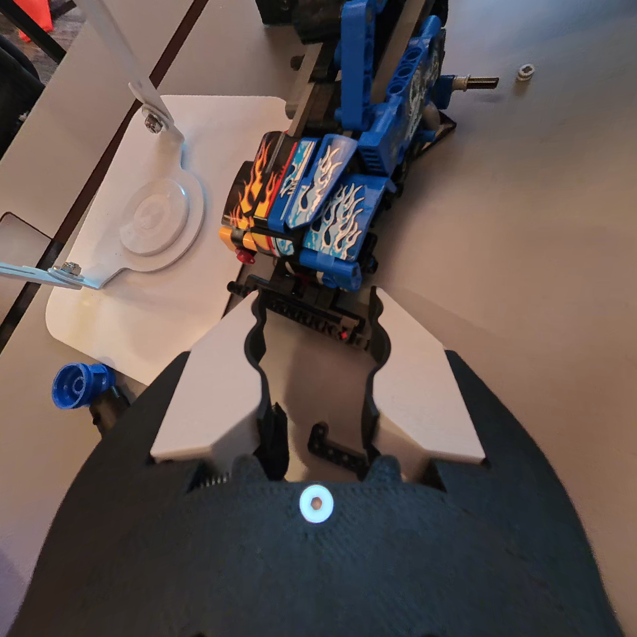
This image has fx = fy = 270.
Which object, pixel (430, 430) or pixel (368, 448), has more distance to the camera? The farther one is pixel (368, 448).
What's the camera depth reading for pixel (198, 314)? Looks like 0.18 meters.
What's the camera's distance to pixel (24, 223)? Its depth is about 0.26 meters.
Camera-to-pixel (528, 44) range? The depth is 0.16 meters.
